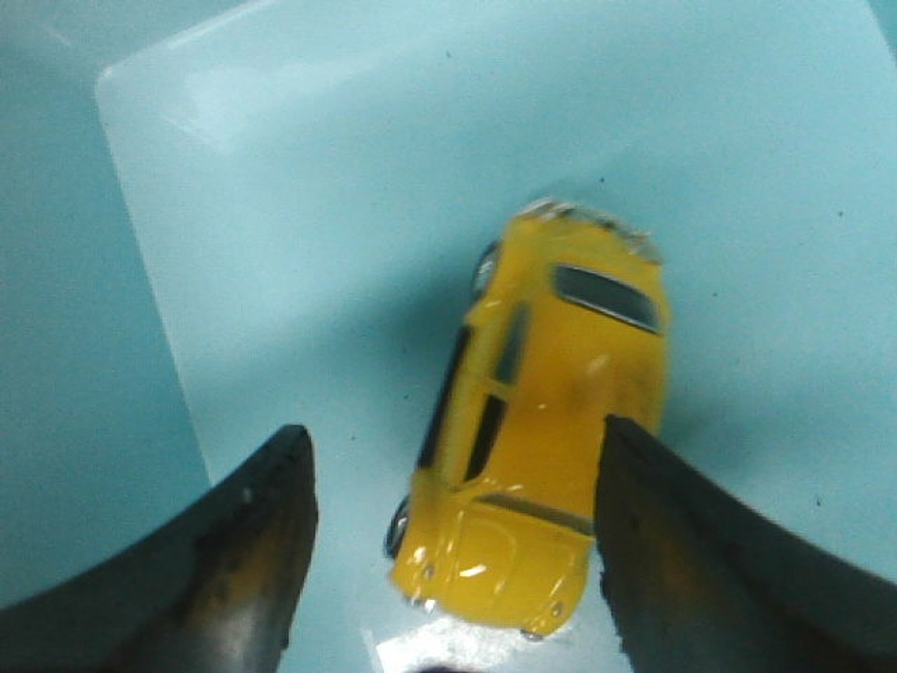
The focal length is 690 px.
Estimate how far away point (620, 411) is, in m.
0.148
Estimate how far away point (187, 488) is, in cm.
18.8
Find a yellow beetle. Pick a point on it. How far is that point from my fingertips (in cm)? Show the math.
Where the fingertips would meet: at (446, 505), depth: about 11.6 cm
Yellow beetle: at (562, 342), depth: about 15.0 cm
Ahead = object depth - fingertip depth = 15.0 - 11.6 = 3.4 cm
Right of the fingertips: about 2.5 cm
Down from the fingertips: about -2.6 cm
Total distance = sqrt(ahead^2 + right^2 + down^2) = sqrt(3.4^2 + 2.5^2 + (-2.6)^2) = 5.0 cm
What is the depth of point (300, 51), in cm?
20.7
